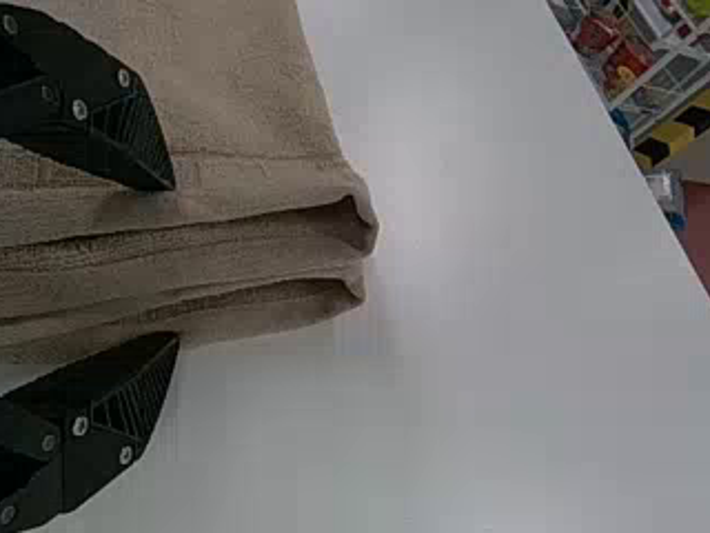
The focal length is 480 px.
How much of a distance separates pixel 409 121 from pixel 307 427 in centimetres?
21.0

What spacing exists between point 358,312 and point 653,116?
1737mm

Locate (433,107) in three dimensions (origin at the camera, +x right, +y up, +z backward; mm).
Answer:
(55, 111, -338)

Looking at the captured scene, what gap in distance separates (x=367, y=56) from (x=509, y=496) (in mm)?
282

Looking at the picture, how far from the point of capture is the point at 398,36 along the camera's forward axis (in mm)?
361

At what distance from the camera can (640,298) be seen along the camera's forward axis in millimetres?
335

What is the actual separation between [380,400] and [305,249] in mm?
77

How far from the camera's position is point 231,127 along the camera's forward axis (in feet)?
0.735

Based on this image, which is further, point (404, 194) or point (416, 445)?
point (404, 194)

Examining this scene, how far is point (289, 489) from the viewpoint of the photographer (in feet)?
0.610

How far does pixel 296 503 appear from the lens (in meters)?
0.185

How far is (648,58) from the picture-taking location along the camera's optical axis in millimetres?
1501

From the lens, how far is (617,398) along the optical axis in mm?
283

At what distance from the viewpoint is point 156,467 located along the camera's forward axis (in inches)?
6.71

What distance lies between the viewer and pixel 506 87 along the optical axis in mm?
392

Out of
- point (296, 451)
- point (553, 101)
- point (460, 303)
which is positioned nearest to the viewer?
point (296, 451)

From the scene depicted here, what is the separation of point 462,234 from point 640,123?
5.377ft

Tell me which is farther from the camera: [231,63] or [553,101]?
[553,101]

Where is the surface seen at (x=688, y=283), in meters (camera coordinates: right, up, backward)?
(0.256, -0.013, -0.370)

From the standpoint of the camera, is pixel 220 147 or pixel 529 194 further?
pixel 529 194

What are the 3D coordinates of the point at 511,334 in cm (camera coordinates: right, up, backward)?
(8.7, -3.8, -27.0)

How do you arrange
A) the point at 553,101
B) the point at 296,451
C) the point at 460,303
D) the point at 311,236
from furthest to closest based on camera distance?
the point at 553,101 → the point at 460,303 → the point at 311,236 → the point at 296,451

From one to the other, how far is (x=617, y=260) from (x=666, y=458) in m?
0.133
